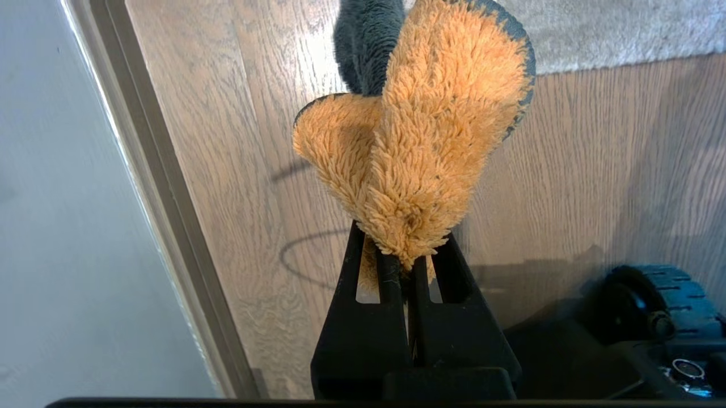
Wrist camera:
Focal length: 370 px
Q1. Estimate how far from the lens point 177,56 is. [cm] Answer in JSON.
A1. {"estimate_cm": 42.4}

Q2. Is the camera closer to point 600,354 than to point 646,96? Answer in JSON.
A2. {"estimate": true}

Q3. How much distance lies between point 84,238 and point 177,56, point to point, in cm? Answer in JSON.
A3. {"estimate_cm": 22.5}

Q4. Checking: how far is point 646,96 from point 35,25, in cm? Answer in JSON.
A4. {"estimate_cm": 62.4}

